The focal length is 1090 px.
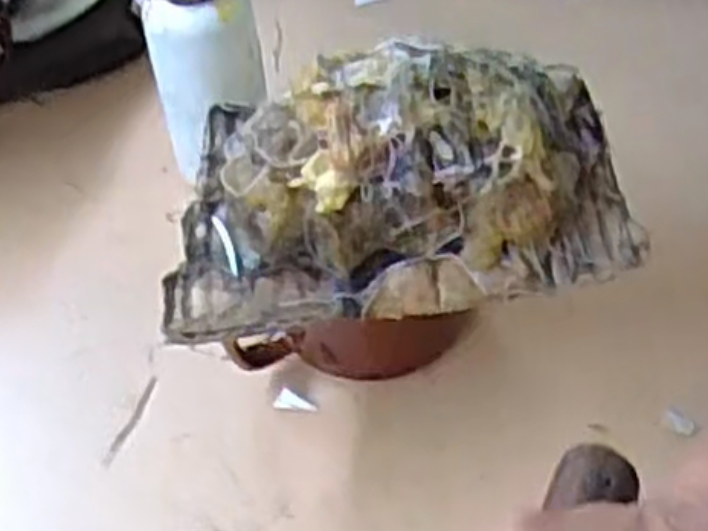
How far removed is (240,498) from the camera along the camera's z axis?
1.355ft

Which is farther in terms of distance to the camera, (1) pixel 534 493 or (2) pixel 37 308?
(2) pixel 37 308

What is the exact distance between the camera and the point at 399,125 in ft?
1.19

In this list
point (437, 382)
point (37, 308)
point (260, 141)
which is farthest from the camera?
point (37, 308)

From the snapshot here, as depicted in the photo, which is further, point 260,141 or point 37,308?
point 37,308

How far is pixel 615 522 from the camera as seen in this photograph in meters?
0.29

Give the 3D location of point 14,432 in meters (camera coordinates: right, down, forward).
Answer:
(-0.127, 0.062, 0.441)

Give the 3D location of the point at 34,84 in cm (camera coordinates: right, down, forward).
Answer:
(-15.9, -9.2, 57.1)

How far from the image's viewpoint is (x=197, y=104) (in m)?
0.49

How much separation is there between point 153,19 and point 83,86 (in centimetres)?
12.6

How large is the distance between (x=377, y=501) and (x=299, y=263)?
94 mm

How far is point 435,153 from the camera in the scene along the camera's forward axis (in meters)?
0.37

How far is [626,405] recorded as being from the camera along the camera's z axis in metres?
0.42

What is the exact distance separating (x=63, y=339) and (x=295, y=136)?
0.517 feet

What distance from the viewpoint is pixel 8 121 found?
0.57 meters

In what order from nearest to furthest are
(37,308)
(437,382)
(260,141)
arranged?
(260,141) → (437,382) → (37,308)

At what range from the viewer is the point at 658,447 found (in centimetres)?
41.0

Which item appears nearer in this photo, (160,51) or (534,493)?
(534,493)

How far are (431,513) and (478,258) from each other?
0.10 m

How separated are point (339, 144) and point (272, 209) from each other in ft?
0.11

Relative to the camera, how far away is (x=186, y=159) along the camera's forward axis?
0.51 meters

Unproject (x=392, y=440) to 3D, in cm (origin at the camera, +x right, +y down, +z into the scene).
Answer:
(1.6, 6.6, 42.3)
